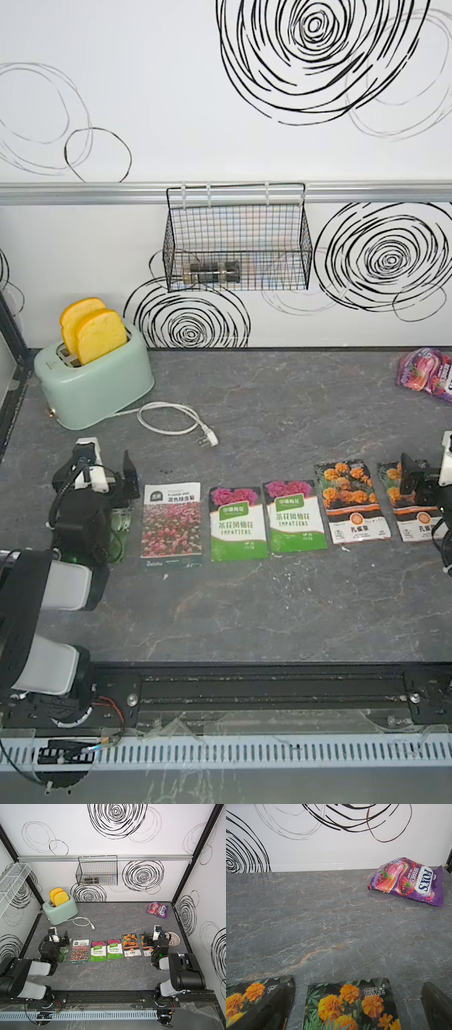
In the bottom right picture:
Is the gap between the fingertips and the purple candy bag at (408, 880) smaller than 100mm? no
